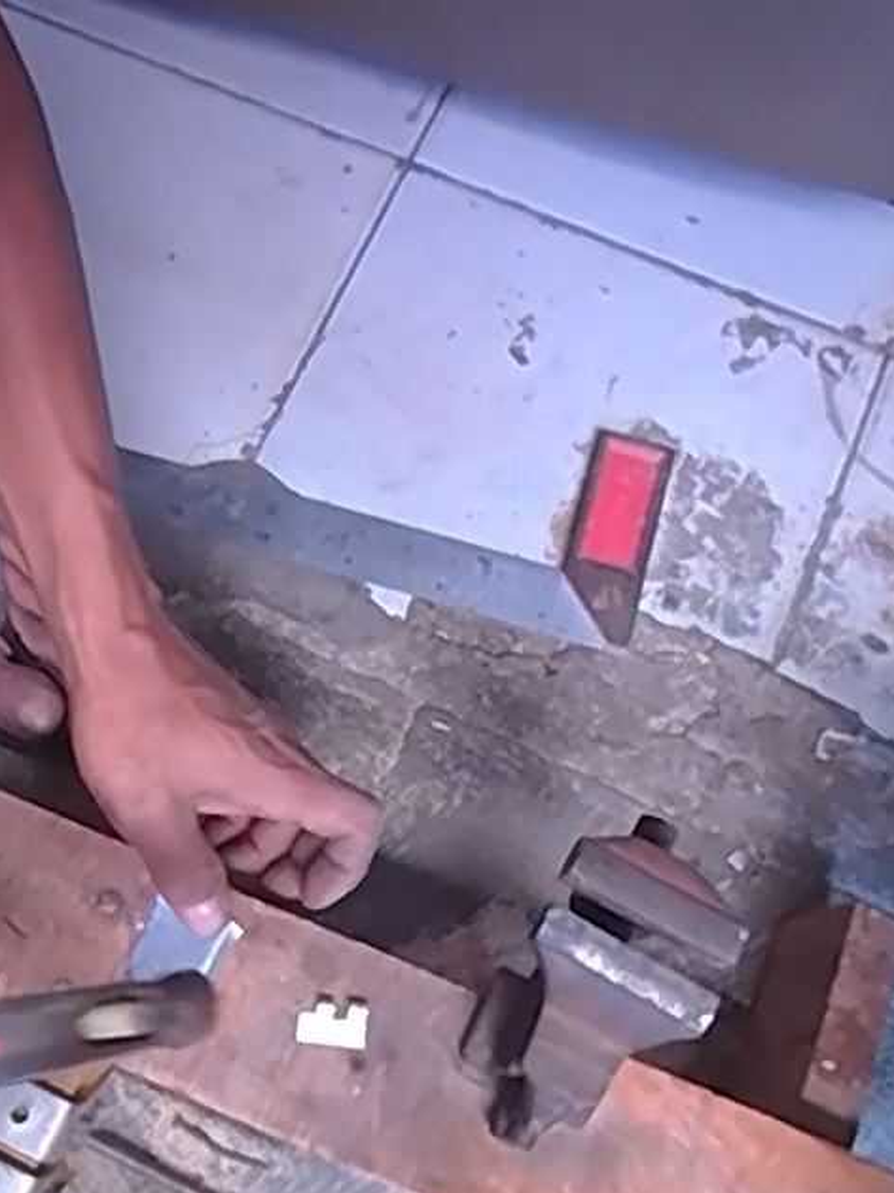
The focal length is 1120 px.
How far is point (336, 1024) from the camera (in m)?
0.432
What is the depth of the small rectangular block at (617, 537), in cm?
59.6
